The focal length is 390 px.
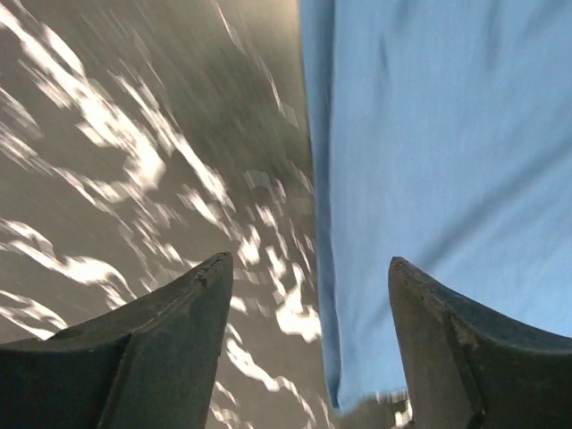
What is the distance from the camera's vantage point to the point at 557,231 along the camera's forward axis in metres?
0.231

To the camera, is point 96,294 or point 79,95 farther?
point 96,294

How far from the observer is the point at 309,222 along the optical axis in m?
0.238

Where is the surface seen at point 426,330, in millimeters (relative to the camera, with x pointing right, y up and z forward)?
(36, -30, 97)

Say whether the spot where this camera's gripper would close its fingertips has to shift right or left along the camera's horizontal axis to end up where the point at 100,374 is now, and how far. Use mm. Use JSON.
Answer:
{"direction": "left", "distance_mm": 37}

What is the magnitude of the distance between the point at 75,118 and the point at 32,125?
0.024 m

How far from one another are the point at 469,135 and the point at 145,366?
0.204 meters

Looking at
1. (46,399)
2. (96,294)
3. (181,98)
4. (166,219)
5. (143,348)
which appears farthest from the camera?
(96,294)

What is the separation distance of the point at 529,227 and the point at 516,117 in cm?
7.0

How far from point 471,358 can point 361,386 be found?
9.53 inches

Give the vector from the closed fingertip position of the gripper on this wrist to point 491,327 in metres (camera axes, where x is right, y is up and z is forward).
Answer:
(0.034, -0.004, -0.073)

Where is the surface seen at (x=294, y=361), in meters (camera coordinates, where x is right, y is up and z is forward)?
(0.007, -0.107, 0.279)

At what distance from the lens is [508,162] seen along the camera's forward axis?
0.218 meters

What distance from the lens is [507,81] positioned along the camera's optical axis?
0.659 feet

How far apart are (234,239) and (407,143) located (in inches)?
4.67

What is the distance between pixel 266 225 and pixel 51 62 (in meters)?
0.142

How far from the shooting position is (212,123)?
0.712 ft

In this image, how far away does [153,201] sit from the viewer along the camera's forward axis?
9.22 inches

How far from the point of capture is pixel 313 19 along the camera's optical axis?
19.5 cm

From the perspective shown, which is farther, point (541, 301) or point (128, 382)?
point (541, 301)

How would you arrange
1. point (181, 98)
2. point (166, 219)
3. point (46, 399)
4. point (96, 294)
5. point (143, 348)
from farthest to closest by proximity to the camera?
1. point (96, 294)
2. point (166, 219)
3. point (181, 98)
4. point (143, 348)
5. point (46, 399)

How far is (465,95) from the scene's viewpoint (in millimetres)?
205

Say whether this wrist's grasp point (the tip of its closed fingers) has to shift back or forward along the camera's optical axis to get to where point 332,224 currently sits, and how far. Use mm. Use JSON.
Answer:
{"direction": "forward", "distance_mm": 87}

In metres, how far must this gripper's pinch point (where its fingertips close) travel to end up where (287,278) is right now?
0.107

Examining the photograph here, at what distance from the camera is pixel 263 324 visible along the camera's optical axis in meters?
0.267

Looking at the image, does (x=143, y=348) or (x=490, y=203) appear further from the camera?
(x=490, y=203)

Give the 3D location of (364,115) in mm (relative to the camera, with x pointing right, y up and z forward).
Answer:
(43, 54, 211)
